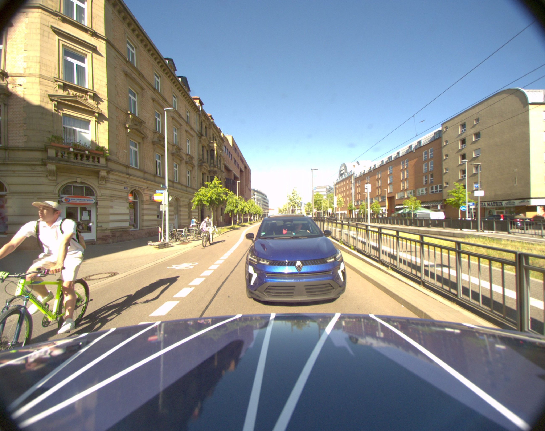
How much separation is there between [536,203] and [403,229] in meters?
24.7

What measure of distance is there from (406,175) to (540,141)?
24961 mm

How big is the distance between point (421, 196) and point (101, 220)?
56346 millimetres

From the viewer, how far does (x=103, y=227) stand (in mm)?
11753

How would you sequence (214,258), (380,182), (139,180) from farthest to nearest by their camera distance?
(380,182)
(139,180)
(214,258)

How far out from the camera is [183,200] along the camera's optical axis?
69.7ft

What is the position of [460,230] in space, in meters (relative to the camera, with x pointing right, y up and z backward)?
(13.96, -1.00, -14.29)

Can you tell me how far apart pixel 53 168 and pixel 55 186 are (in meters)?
1.15

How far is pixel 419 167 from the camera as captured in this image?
45.5 m

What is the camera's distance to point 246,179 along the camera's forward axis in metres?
71.5

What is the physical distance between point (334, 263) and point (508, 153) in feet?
138

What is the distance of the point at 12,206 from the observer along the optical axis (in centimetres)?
977

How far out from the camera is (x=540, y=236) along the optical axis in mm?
11289

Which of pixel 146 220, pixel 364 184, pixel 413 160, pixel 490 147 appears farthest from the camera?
pixel 364 184

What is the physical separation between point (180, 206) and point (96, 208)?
9.46 m

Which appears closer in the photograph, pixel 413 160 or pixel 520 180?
pixel 520 180

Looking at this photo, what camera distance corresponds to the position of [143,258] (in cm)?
856

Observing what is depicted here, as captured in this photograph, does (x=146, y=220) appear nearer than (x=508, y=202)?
Yes

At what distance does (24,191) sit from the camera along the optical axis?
981cm

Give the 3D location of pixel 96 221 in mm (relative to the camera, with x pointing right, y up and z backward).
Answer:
(-10642, -240, -11518)

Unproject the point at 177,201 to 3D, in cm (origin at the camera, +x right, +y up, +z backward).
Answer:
(-1038, 178, -2059)

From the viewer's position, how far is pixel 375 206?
52.5 m

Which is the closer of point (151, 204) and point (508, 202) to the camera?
point (151, 204)
